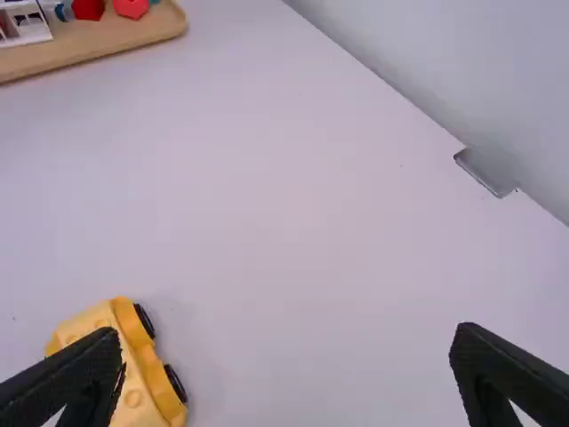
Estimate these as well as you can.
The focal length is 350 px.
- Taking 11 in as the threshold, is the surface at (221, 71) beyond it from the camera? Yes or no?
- Yes.
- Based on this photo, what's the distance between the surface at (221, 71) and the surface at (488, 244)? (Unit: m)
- 0.346 m.
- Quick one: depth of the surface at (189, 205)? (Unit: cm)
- 31.2 cm.
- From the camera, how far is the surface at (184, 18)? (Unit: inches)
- 17.9 in.
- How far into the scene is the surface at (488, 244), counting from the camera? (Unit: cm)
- 31.9 cm.
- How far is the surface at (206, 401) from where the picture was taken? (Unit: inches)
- 9.1 in.
